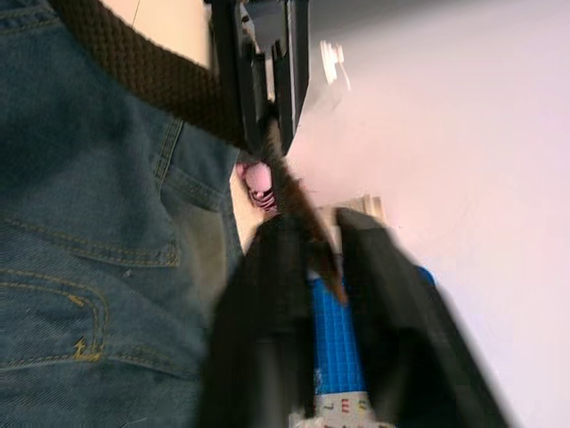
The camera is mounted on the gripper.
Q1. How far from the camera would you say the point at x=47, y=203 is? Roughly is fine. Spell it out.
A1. seven inches

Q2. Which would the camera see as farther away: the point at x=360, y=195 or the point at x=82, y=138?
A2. the point at x=360, y=195

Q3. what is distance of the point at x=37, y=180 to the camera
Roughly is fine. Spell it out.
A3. seven inches

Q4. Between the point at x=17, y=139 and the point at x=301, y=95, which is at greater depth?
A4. the point at x=17, y=139

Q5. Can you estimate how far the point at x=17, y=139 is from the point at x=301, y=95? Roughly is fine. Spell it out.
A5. six inches

